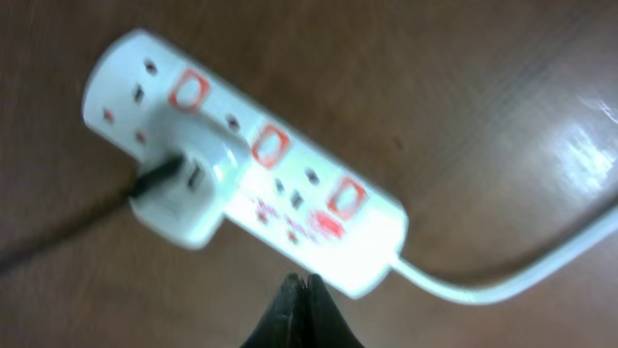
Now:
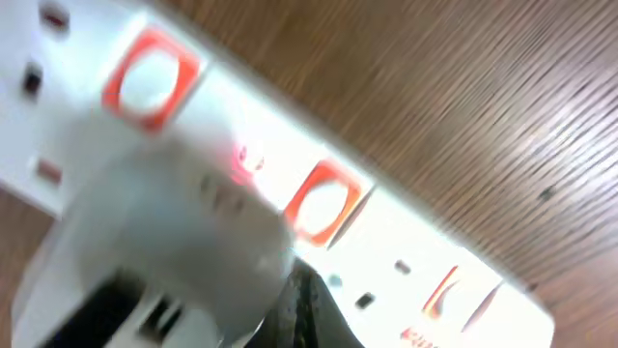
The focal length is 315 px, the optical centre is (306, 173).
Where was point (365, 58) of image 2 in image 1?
[291, 78]
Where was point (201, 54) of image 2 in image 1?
[211, 80]
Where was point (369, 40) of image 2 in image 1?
[292, 69]
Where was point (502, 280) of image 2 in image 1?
[371, 189]
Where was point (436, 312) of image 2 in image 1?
[335, 210]
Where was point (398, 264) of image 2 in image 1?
[311, 176]
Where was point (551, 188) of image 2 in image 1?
[403, 142]
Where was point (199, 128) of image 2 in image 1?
[209, 113]
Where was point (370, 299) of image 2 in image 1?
[299, 201]
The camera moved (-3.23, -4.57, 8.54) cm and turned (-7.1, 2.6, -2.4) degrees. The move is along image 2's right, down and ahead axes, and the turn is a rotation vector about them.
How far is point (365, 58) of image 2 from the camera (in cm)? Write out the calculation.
Match in image 1: (291, 78)
Lens distortion: small
Corrected for the turn = (291, 78) rotated by (7.1, -2.6, 2.4) degrees = (281, 32)
Disparity in x = 281 - 365 = -84 px
Pixels from centre = 281 - 306 = -25 px
Depth = (focal length * move right - pixels from centre * move ahead) / disparity = (315 * (-3.23) - (-25) * 8.54) / (-84) = (-1017.45 - (-213.5)) / (-84) = -803.95 / (-84) = 9.6 cm
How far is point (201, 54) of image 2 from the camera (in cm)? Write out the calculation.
Match in image 1: (211, 80)
Lens distortion: small
Corrected for the turn = (211, 80) rotated by (7.1, -2.6, 2.4) degrees = (195, 29)
Disparity in y = 29 - 54 = -25 px
Pixels from centre = 29 - 173 = -144 px
Depth = (focal length * move down - pixels from centre * move ahead) / disparity = (315 * (-4.57) - (-144) * 8.54) / (-25) = (-1439.55 - (-1229.76)) / (-25) = -209.79 / (-25) = 8.4 cm
